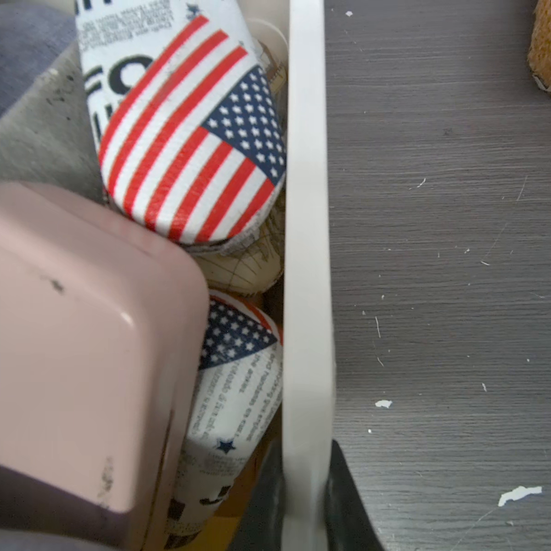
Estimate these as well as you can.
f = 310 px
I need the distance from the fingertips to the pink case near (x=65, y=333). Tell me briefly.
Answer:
About 2.9 in from the pink case near (x=65, y=333).
